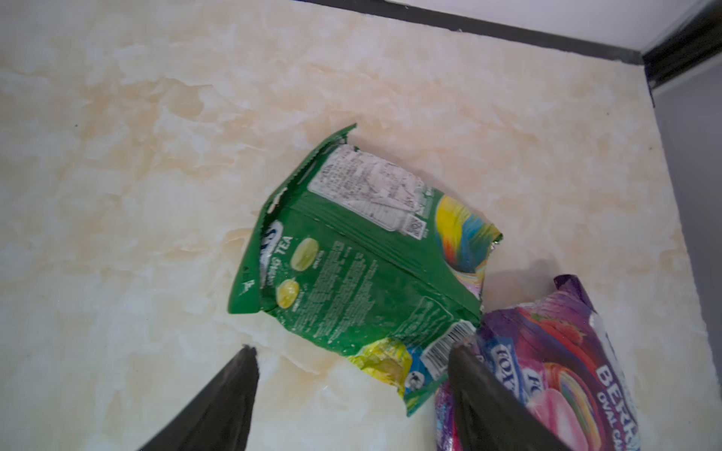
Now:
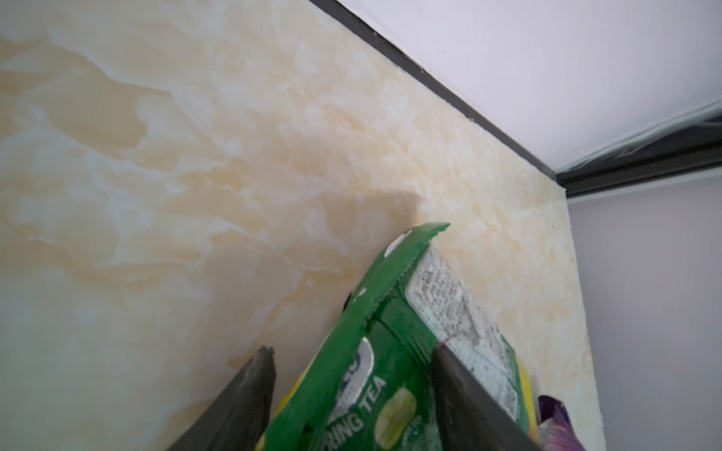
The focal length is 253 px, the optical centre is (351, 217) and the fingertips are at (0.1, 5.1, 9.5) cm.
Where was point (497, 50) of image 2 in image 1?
out of view
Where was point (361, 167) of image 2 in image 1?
[333, 97]
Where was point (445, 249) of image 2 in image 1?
[420, 149]
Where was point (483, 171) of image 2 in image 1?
[477, 74]
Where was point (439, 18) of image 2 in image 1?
out of view
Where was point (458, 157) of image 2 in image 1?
[439, 69]
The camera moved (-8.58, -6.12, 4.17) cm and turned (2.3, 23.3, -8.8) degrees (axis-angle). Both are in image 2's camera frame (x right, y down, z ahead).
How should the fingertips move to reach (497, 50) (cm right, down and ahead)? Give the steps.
In image 1: out of view, so can't triangulate
Depth by eye ≈ 22.4 cm
Right of the camera ≈ 12.9 cm
Down from the camera ≈ -13.7 cm
From the fingertips = (right, down, depth) − fingertips = (12.9, -13.7, 22.4) − (0.1, 5.1, 9.5) = (12.8, -18.8, 12.9) cm
Between the fingers? no
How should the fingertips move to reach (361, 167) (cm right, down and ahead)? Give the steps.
In image 1: (333, 97)
Lens distortion: small
Corrected for the turn = (333, 97) rotated by (-2.3, -23.3, 8.8) degrees = (243, 88)
Disparity in x = 243 − 361 = -118 px
Pixels from centre = 243 − 351 = -108 px
Depth = (focal length × move right − pixels from centre × move ahead) ÷ disparity = (253 × (-8.58) − (-108) × 4.17) ÷ (-118) = (-2170.74 − (-450.36)) ÷ (-118) = -1720.38 ÷ (-118) = 14.6 cm
Right of the camera ≈ 0.6 cm
Down from the camera ≈ -2.7 cm
From the fingertips = (right, down, depth) − fingertips = (0.6, -2.7, 14.6) − (0.1, 5.1, 9.5) = (0.5, -7.8, 5.1) cm
Between the fingers? no
